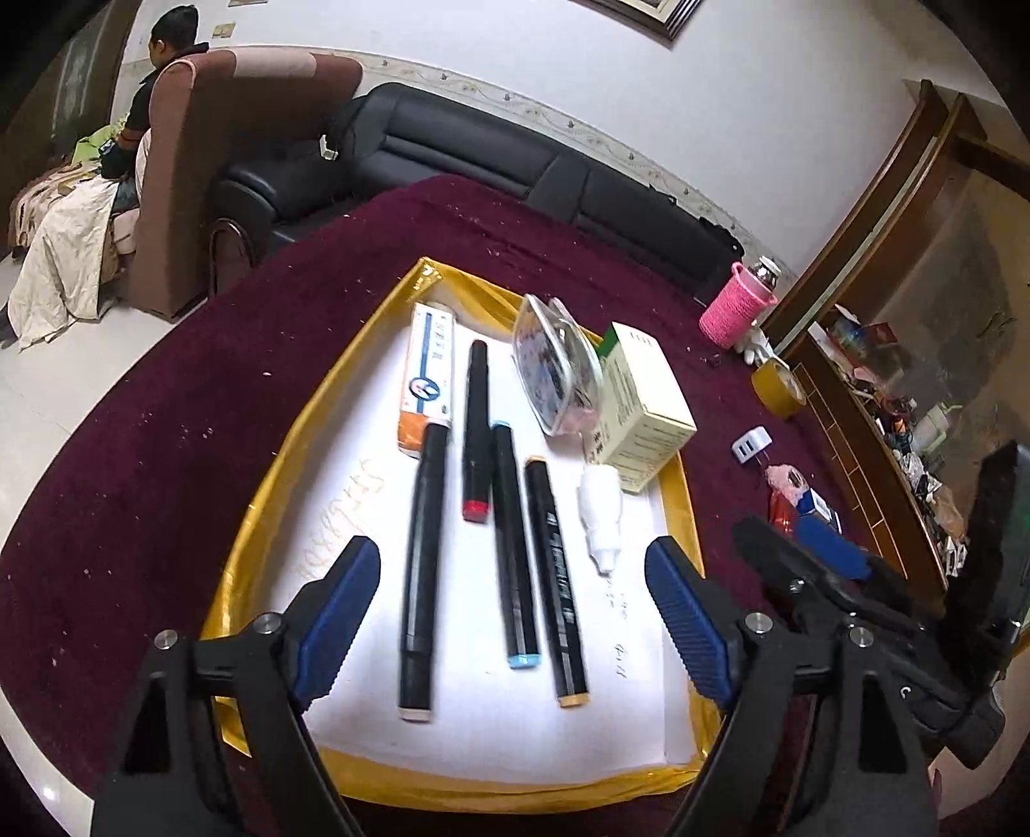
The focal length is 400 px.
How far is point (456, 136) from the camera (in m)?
1.17
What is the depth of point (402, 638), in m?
0.14
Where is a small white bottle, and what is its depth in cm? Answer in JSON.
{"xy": [602, 516], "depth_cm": 22.5}
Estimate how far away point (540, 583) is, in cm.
19.4
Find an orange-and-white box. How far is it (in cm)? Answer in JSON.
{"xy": [430, 380], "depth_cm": 23.3}
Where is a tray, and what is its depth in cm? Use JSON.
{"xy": [271, 516], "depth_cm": 13.0}
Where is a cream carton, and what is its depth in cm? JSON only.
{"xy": [644, 406], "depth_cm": 22.3}
